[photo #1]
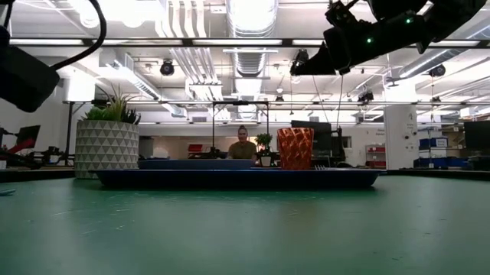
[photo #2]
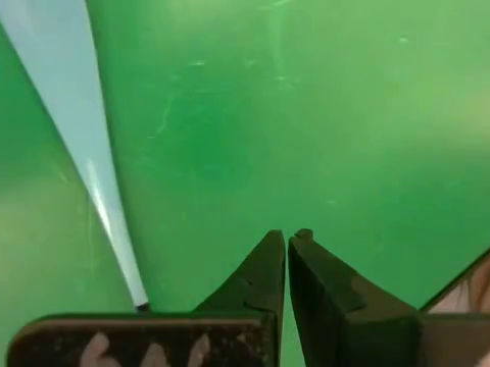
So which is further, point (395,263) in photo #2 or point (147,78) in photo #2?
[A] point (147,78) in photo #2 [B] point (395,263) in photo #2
B
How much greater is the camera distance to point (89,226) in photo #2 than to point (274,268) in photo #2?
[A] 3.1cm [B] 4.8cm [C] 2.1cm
B
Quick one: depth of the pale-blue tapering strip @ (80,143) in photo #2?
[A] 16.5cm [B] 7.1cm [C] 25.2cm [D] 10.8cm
D
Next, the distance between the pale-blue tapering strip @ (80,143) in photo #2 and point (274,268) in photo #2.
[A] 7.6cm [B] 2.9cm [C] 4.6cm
A
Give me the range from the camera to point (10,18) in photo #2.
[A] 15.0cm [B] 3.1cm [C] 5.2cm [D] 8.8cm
D
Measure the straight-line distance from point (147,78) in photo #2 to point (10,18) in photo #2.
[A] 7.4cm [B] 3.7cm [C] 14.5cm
B
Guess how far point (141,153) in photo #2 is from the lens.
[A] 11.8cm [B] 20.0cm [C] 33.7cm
A
